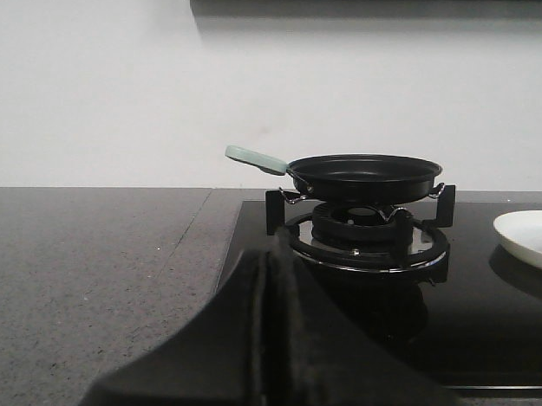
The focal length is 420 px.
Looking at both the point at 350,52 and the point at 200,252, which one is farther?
the point at 350,52

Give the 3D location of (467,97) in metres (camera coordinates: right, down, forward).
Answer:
(0.329, -0.177, 0.706)

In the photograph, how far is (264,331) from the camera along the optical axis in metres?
0.093

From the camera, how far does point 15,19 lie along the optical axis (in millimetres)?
681

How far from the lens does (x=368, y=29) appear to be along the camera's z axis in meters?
0.677

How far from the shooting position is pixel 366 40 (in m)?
0.682

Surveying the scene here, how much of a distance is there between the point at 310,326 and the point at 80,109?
0.748 meters

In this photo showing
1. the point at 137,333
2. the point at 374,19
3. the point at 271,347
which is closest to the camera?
the point at 271,347

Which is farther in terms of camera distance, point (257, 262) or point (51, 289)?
point (51, 289)

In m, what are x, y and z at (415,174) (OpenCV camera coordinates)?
(0.164, -0.032, 0.480)

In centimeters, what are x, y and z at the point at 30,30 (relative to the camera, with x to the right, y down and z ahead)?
(-39.0, -28.0, 68.6)

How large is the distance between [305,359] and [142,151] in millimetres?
725

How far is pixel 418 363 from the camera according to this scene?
281mm

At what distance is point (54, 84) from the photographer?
71.2cm

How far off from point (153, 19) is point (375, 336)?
59.9 centimetres

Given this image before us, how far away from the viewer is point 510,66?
0.690 meters

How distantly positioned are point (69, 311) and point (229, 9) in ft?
1.702

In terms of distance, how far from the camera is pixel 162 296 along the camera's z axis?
37.5cm

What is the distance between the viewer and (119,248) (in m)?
0.482

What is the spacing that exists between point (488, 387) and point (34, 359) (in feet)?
0.947

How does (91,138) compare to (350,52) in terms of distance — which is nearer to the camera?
(350,52)

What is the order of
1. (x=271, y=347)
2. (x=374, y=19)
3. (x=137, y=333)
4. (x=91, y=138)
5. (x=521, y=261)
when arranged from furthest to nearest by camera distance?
1. (x=91, y=138)
2. (x=374, y=19)
3. (x=521, y=261)
4. (x=137, y=333)
5. (x=271, y=347)

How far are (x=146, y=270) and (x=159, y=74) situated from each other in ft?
1.314
